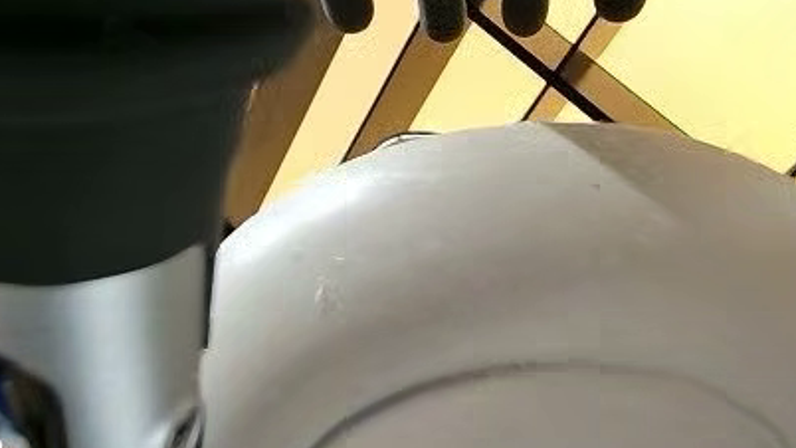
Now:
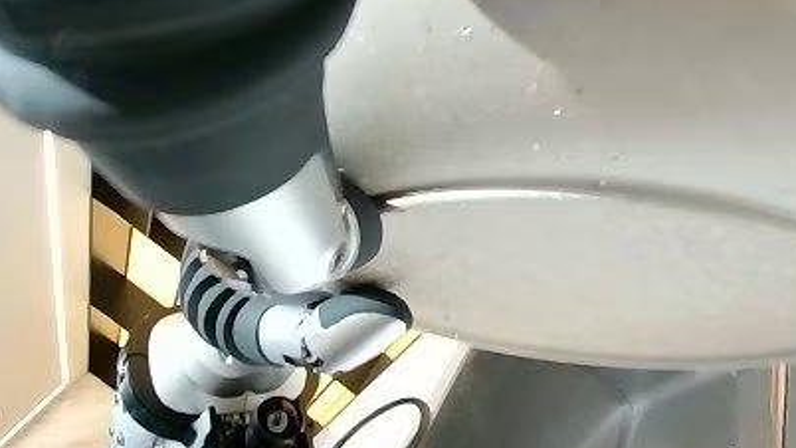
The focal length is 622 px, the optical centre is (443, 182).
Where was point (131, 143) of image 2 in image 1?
on the gripper
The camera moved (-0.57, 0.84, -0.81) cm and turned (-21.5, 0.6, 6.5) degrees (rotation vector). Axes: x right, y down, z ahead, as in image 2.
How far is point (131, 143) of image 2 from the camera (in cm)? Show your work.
In image 1: it moves with the camera, so can't triangulate
Depth ≈ 8.2 cm
